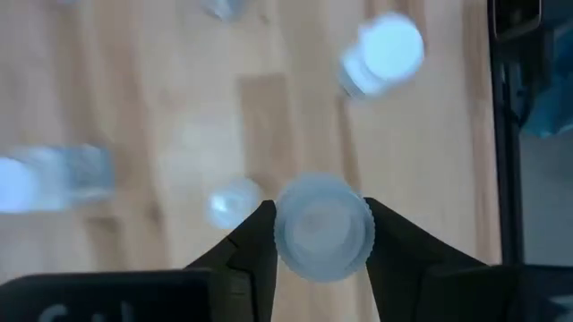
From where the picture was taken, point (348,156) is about 274 millimeters away.
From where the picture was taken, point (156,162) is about 279 millimeters away.
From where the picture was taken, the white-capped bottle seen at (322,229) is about 90 millimeters away.
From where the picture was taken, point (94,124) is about 276 millimeters away.
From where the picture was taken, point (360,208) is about 90 millimeters away.
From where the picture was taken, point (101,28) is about 267 millimeters away.
